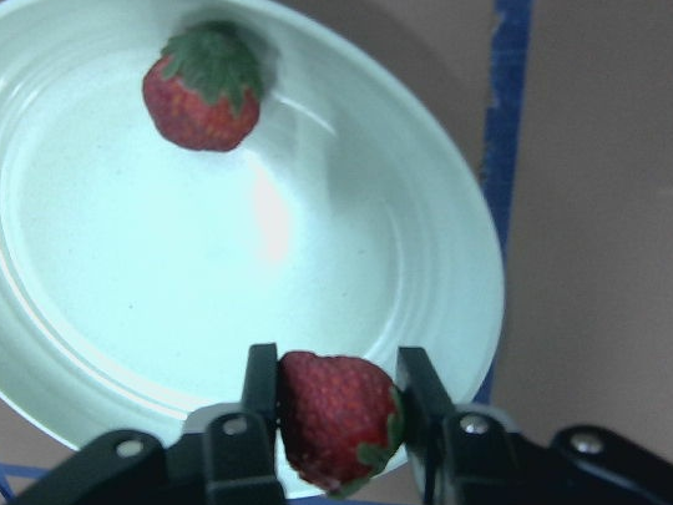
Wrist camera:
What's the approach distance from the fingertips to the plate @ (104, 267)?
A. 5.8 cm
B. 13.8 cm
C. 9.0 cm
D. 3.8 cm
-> A. 5.8 cm
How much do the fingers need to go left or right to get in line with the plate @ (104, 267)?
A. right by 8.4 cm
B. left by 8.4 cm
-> B. left by 8.4 cm
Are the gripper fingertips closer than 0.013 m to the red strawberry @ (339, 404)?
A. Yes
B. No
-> B. No
